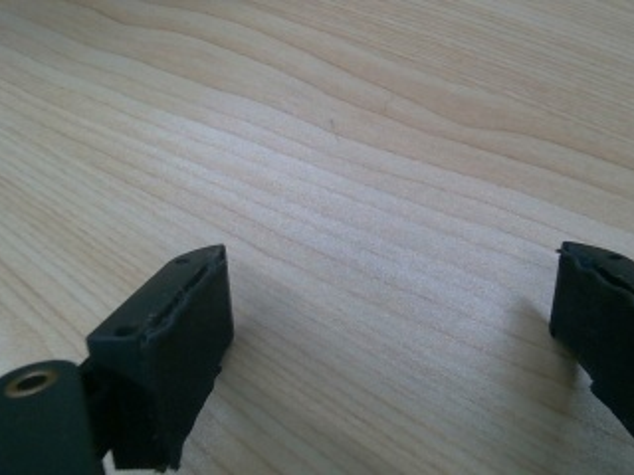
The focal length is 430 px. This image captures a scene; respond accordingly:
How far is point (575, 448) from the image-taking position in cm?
8.7

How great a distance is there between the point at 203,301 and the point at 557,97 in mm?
129

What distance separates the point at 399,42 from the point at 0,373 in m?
0.152

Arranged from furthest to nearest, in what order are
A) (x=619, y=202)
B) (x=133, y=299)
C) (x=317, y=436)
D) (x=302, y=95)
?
1. (x=302, y=95)
2. (x=619, y=202)
3. (x=317, y=436)
4. (x=133, y=299)

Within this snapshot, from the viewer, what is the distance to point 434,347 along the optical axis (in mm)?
99

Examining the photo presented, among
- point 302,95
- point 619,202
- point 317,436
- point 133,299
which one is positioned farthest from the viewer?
point 302,95

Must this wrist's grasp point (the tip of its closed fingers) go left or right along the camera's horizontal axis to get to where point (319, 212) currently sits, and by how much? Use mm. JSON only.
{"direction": "left", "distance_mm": 18}

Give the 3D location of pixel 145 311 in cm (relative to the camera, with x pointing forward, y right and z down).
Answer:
(6.7, -2.5, 1.1)

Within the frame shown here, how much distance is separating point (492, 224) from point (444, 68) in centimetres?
6.4

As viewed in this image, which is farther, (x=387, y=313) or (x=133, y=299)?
(x=387, y=313)

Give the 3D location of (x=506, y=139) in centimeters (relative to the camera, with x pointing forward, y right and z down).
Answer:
(12.9, 5.9, -3.0)

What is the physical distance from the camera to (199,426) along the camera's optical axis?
95 mm

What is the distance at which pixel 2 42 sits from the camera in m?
0.165

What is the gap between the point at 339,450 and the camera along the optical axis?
3.57 inches

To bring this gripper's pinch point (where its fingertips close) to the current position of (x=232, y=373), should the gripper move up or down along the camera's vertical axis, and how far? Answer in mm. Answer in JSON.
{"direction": "down", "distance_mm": 25}

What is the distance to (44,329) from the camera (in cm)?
10.9

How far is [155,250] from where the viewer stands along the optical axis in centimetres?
11.8

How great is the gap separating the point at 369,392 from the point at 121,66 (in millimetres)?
137

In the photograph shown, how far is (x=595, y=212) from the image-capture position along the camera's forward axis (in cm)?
11.4

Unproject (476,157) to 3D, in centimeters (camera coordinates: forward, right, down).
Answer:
(12.6, 4.8, -2.4)

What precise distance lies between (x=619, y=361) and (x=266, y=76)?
0.130 meters

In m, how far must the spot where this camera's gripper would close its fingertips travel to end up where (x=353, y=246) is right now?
0.011

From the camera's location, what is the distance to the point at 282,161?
0.130 metres

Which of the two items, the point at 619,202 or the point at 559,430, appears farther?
the point at 619,202

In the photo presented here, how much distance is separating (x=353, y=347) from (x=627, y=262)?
0.059 metres

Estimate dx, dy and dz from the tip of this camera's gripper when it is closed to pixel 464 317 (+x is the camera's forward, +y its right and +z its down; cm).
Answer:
(-0.9, 1.7, 1.3)
